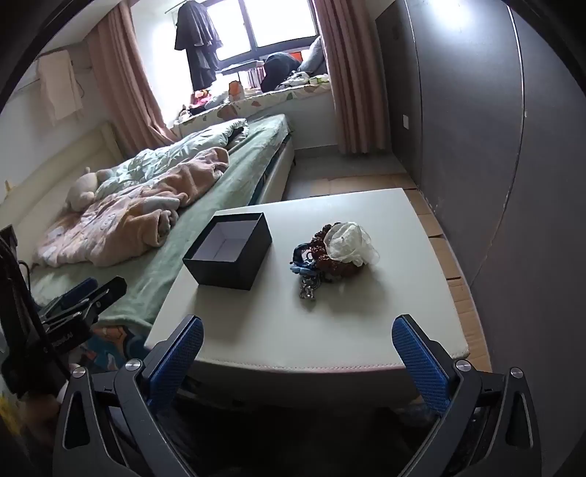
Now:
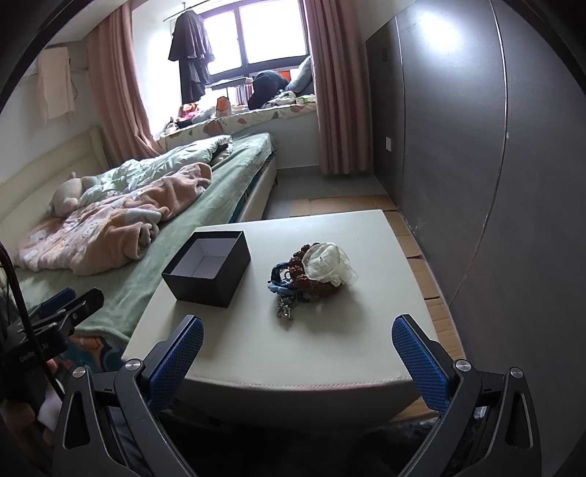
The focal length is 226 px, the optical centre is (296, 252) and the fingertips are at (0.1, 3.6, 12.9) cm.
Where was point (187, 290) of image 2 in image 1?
[208, 274]
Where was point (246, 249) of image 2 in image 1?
[267, 231]
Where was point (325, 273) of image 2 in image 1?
[347, 253]
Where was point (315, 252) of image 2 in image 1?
[337, 232]
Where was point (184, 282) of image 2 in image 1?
[206, 266]
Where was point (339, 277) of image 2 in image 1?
[361, 257]
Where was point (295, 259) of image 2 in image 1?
[317, 239]
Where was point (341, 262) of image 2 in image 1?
[363, 242]
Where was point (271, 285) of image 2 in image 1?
[294, 266]
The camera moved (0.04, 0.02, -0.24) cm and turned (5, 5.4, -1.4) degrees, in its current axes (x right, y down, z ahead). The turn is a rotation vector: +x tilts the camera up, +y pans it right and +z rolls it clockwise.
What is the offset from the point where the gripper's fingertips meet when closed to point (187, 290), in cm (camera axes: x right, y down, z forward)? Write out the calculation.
Match in image 1: (208, 274)
Lens distortion: small
With the camera's turn undone = (208, 274) rotated by (-5, -5.4, 1.4) degrees = (180, 293)
Shift in x = 180 - 187 = -7 px, too small to triangulate
Estimated depth ≈ 30.8 cm
Right of the camera ≈ -16.4 cm
Down from the camera ≈ 5.6 cm
Offset = (right, down, depth) - fingertips = (-16.4, 5.6, 30.8) - (0.1, 3.6, 12.9) = (-16.5, 2.0, 17.9) cm
Between the fingers? no
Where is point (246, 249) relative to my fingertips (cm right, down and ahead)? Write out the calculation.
Match in image 1: (267, 231)
Lens distortion: small
With the camera's turn undone = (267, 231) rotated by (-5, -5.4, 1.4) degrees = (245, 250)
Shift in x = 245 - 246 = -1 px, too small to triangulate
Estimated depth ≈ 38.1 cm
Right of the camera ≈ -8.6 cm
Down from the camera ≈ -0.5 cm
Offset = (right, down, depth) - fingertips = (-8.6, -0.5, 38.1) - (0.1, 3.6, 12.9) = (-8.7, -4.1, 25.2) cm
Between the fingers? no
